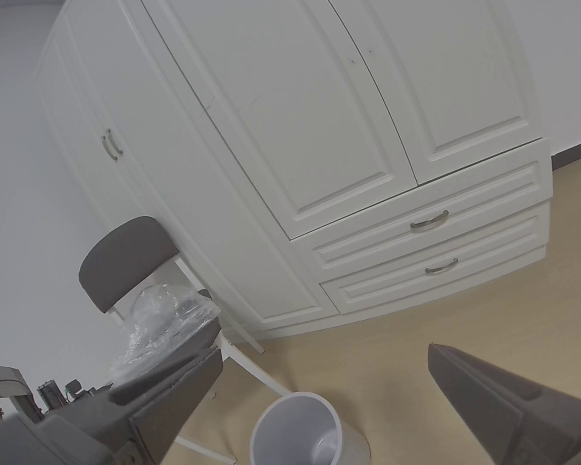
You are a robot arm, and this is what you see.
[request] how far is it the surface at x=371, y=193 to the surface at x=357, y=165
A: 4.9 centimeters
B: 8.1 centimeters
[reply] B: 8.1 centimeters
[request] What depth would a depth sensor at the camera report for the surface at x=398, y=301?
A: 138.7 centimeters
B: 71.7 centimeters
C: 268.2 centimeters
[reply] B: 71.7 centimeters
[request] Find the depth of the surface at x=310, y=223.
A: 24.9 centimeters
B: 15.5 centimeters
C: 63.9 centimeters
D: 39.9 centimeters
[reply] C: 63.9 centimeters
[request] Judge whether the surface at x=261, y=188 lies more than 100 centimeters away from the camera.
A: No
B: Yes
[reply] A: No
[request] Which of the surface at x=324, y=154 and the surface at x=164, y=206 is at the front, depth-wise?
A: the surface at x=164, y=206
B: the surface at x=324, y=154
[reply] B: the surface at x=324, y=154
[request] distance camera the surface at x=357, y=165
A: 25.3 centimeters
B: 12.1 centimeters
C: 52.7 centimeters
[reply] C: 52.7 centimeters
[request] For this image, is the surface at x=371, y=193 less than 30 centimeters away from the camera?
A: Yes
B: No
[reply] B: No
